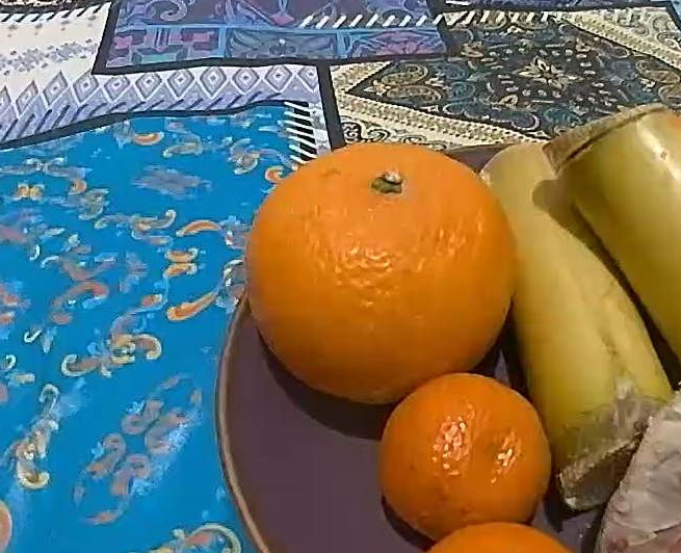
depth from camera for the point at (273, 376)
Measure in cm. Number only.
16.6

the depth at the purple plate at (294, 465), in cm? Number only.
14.8

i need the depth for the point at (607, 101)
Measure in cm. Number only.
31.4

